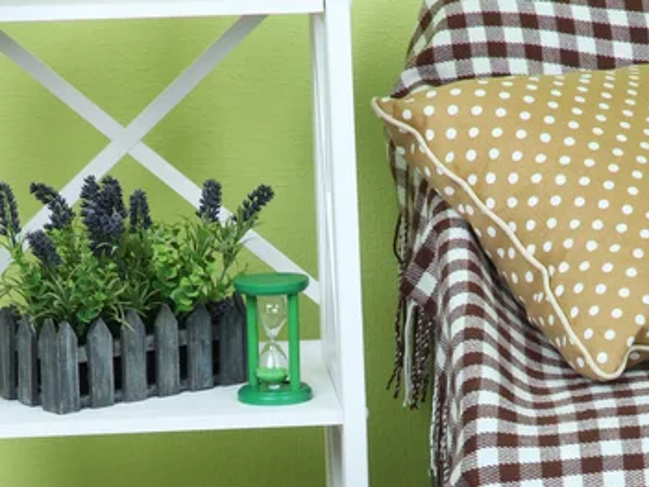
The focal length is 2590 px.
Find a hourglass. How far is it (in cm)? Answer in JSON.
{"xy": [274, 343], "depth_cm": 274.9}
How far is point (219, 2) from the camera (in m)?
2.65
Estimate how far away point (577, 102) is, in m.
2.64
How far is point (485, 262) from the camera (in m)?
2.66
